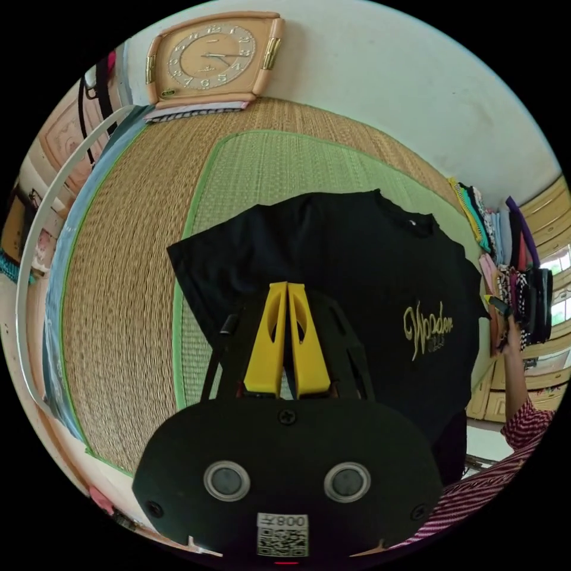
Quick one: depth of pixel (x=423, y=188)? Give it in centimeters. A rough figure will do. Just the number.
39
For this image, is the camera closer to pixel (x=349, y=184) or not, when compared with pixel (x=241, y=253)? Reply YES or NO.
NO
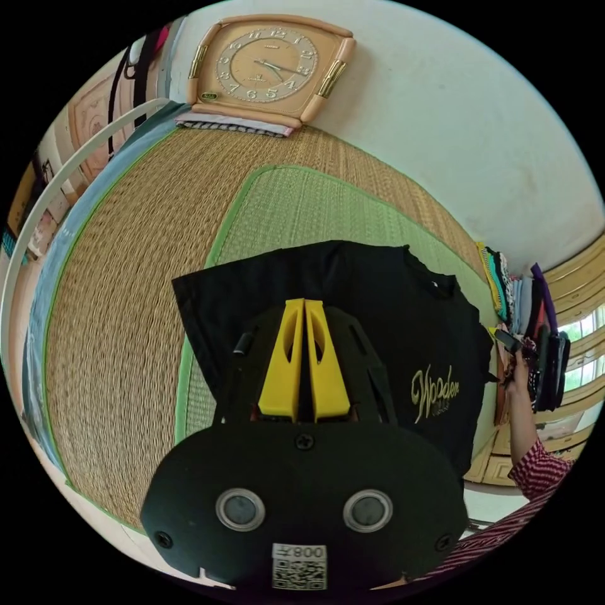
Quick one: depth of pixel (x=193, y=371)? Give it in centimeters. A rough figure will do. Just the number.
16
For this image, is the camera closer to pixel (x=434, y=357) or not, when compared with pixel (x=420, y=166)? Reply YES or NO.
YES
